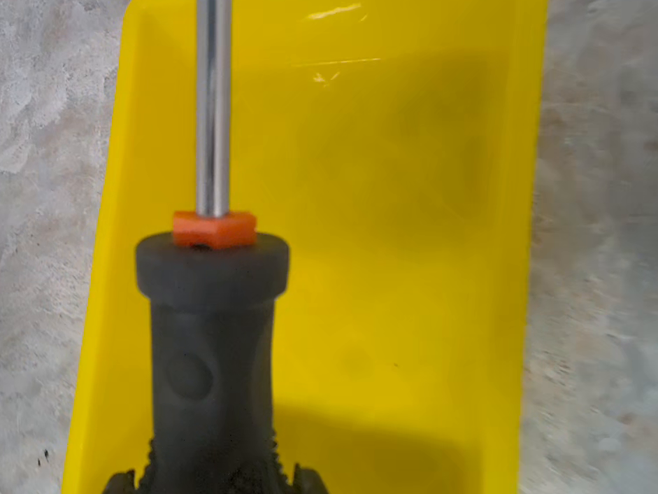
**what's the real distance the yellow bin located at (403, 213) to pixel (365, 94)
[cm]**
about 6.3 cm

**Would you say the yellow bin located at (403, 213) sits under 40 cm away from the camera? Answer yes or no.**
yes

**Determine whether pixel (593, 14) is located at a distance greater than 34 cm from the camera. Answer yes or no.**
no

**Estimate how far from the lens pixel (322, 10) is. [cm]**
about 22.7 cm

**How far away does pixel (573, 166) sit from the point where this was shot, in cm?**
about 23.9 cm

